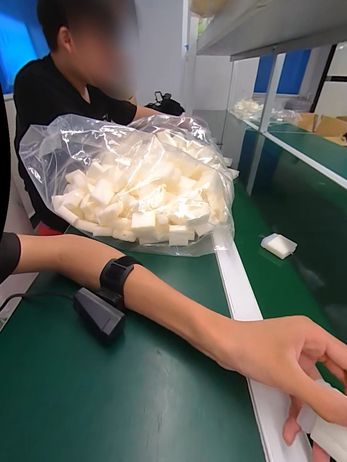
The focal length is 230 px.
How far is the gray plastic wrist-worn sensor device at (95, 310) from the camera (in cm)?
27.1
